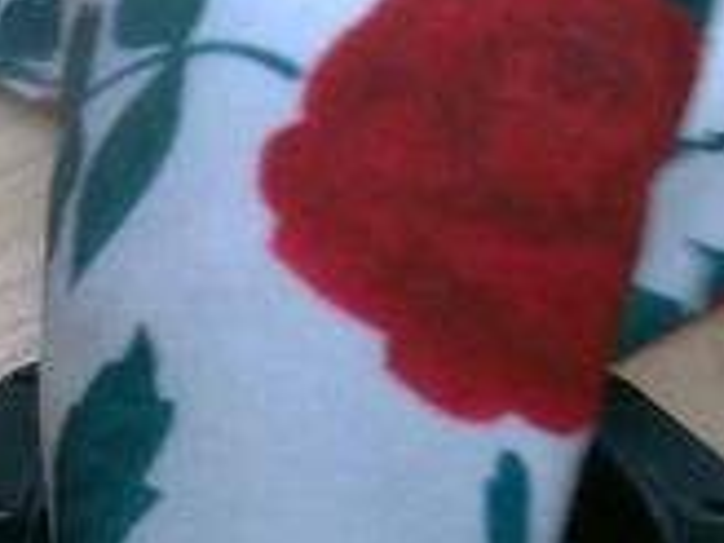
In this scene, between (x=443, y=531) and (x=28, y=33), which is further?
(x=28, y=33)

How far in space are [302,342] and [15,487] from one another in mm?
26

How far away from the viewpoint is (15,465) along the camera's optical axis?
2.89 inches

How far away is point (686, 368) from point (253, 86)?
8.2 centimetres

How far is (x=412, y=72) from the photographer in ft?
0.226

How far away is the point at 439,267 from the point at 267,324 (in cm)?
1.2

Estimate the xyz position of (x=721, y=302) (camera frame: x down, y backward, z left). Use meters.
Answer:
(0.005, -0.133, -0.046)

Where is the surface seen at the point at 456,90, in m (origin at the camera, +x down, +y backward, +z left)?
(-0.012, -0.070, -0.006)

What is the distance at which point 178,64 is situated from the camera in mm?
67

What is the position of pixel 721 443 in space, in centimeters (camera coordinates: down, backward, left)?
(2.1, -12.2, -4.3)

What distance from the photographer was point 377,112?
68 millimetres

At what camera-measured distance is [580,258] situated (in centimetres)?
7.3

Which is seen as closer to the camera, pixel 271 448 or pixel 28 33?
pixel 271 448

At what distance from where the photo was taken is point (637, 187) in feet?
0.250

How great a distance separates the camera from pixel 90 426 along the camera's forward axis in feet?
0.213

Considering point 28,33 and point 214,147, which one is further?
point 28,33

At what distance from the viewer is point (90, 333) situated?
6.6 cm

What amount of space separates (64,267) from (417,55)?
0.029 meters

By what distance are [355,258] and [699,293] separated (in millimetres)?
74

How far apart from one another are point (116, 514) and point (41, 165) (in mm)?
86

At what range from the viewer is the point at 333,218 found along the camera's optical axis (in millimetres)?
66
